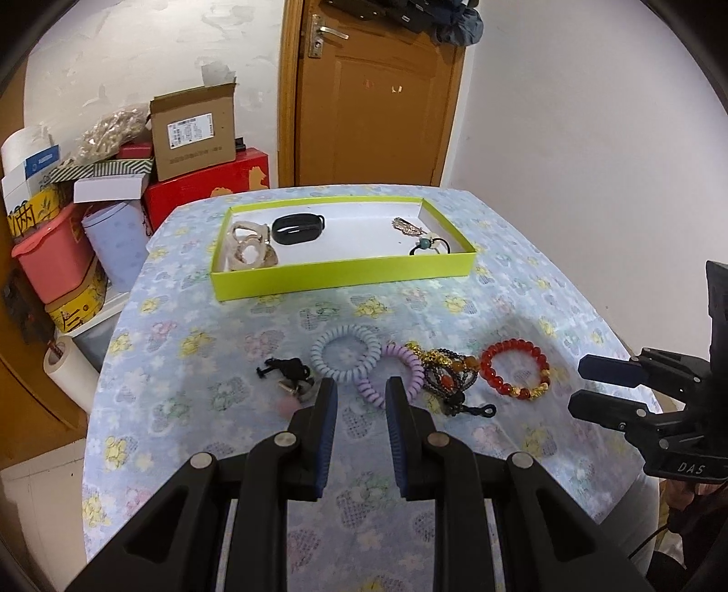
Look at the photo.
### closer to camera: the spot at pixel (386, 93) or the spot at pixel (177, 408)?
the spot at pixel (177, 408)

### The spot at pixel (257, 183) from the spot at pixel (356, 136), distance?
47.3 centimetres

### the spot at pixel (356, 136) or the spot at pixel (231, 187) nearer to camera
the spot at pixel (231, 187)

### The spot at pixel (535, 286) — depth?
31.5 centimetres

### So how far away from us is the spot at pixel (557, 120) in this picture?
76.0 centimetres

### Estimate depth: the spot at pixel (257, 183).
77.4 centimetres

